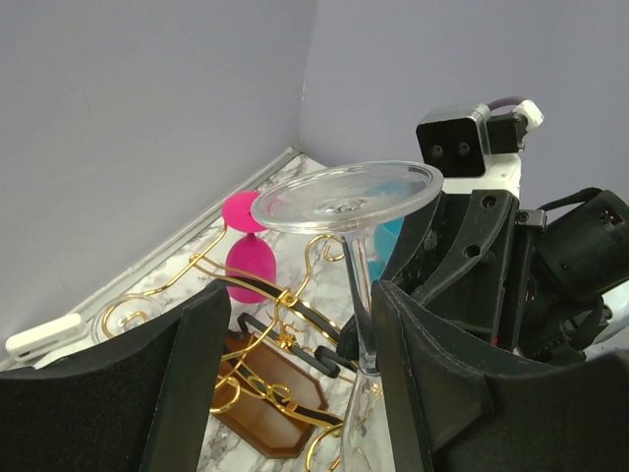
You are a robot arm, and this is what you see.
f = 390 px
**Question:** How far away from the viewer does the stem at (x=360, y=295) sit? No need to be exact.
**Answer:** around 16 cm

